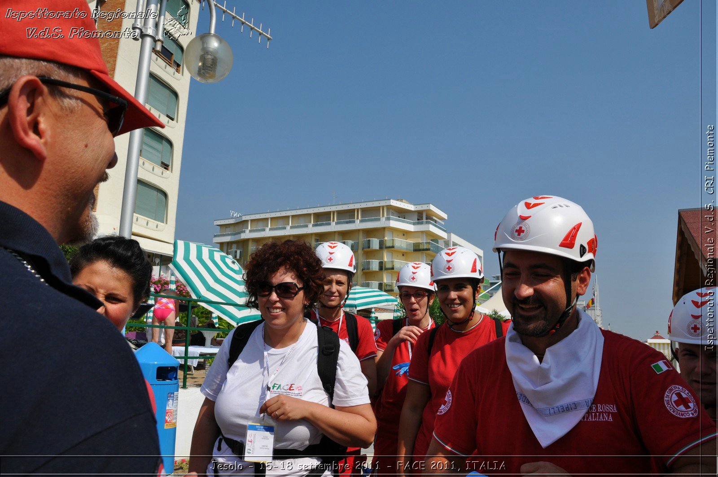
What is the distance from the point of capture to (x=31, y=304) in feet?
2.54

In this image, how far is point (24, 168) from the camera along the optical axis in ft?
3.38

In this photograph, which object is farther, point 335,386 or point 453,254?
point 453,254

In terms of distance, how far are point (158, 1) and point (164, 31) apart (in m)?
0.56

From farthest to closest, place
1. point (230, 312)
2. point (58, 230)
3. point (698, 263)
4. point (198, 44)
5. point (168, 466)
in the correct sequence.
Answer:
1. point (230, 312)
2. point (698, 263)
3. point (198, 44)
4. point (168, 466)
5. point (58, 230)

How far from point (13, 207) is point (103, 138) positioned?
373 millimetres

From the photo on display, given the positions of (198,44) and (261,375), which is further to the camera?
(198,44)

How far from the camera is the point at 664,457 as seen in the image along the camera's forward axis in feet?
6.34

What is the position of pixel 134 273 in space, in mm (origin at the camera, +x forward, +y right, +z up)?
(3016, -1426, -222)

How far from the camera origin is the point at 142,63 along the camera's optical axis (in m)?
5.62

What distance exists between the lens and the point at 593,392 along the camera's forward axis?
84.7 inches

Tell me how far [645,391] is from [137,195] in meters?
28.6

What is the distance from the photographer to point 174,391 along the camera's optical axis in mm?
5062

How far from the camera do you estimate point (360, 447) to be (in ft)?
10.8

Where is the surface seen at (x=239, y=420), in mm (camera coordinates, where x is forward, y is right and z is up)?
(2908, -729, -1113)

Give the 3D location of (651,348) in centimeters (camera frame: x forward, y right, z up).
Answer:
(217, 134, -50)

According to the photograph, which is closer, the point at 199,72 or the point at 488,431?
the point at 488,431

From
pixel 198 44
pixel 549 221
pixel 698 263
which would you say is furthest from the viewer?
pixel 698 263

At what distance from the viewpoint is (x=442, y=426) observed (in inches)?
101

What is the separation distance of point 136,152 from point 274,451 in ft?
13.8

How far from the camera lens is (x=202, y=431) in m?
3.06

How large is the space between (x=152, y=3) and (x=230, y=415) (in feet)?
16.6

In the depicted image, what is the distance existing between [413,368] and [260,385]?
1.62m
